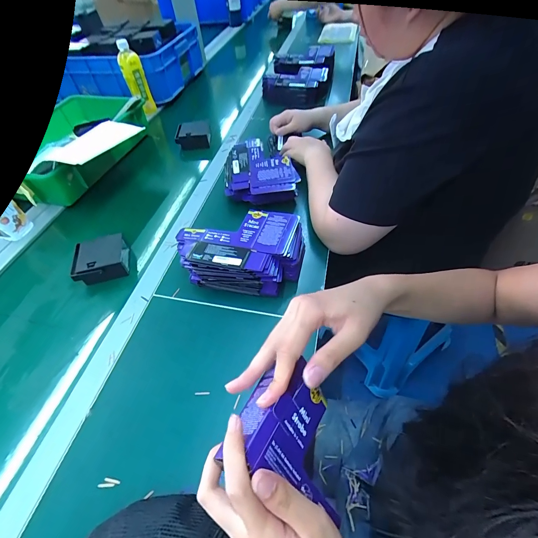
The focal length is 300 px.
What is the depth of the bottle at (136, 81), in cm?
98.7
